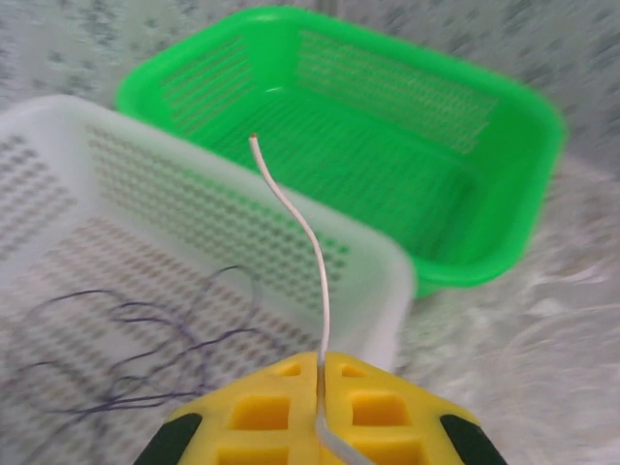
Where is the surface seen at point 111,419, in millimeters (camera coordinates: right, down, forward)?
(-143, 131, 264)

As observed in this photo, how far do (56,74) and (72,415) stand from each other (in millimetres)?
354

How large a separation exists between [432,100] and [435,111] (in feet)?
0.044

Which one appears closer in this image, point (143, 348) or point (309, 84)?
point (143, 348)

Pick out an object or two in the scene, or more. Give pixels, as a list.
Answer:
- green basket [464, 265]
- white cable [325, 289]

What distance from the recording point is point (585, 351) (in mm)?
319

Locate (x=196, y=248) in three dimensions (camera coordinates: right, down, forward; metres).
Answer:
(-0.107, 0.014, 0.342)

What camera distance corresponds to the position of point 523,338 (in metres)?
0.324

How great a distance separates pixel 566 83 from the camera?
0.491 metres

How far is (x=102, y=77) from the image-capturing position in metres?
0.449

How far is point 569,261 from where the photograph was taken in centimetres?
37.5

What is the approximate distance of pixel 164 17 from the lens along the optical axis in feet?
1.529

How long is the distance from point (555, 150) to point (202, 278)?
0.327 m

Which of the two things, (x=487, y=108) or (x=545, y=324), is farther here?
(x=487, y=108)

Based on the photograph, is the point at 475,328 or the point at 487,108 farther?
the point at 487,108

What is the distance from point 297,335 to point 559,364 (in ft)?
0.715

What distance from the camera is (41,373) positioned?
0.281m

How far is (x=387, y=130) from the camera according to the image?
0.464 meters
